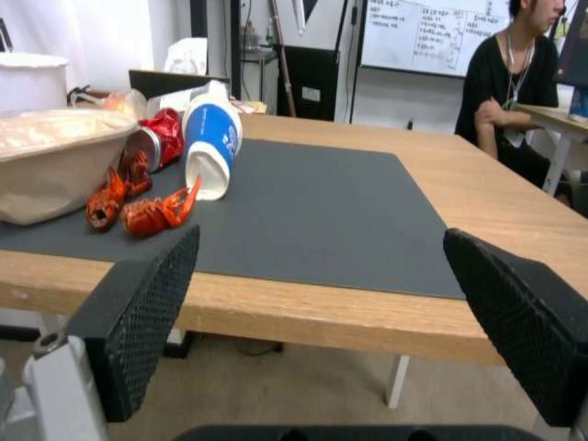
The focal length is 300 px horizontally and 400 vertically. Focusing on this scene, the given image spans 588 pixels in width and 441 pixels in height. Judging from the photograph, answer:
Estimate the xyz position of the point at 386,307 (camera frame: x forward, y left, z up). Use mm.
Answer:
(240, -74, -53)

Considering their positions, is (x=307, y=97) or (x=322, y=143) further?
(x=307, y=97)

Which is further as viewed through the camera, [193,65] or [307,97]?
[307,97]

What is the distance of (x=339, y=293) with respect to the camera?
251mm

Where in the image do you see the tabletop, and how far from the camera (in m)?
(343, 319), 0.226 m

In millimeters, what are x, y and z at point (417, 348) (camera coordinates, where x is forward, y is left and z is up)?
(224, -93, -73)

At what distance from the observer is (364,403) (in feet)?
3.456

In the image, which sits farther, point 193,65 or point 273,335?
point 193,65

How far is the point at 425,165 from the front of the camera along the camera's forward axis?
1.762ft

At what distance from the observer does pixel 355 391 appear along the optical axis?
1.090 meters

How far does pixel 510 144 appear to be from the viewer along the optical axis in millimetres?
1498

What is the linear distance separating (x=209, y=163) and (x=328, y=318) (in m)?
0.215

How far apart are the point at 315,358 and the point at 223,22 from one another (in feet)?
3.572

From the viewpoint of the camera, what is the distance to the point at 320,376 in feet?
3.707

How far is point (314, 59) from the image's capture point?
2614 millimetres

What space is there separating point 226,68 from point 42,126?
1054 mm

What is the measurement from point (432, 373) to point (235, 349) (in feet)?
2.570

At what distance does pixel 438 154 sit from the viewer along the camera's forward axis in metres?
0.604
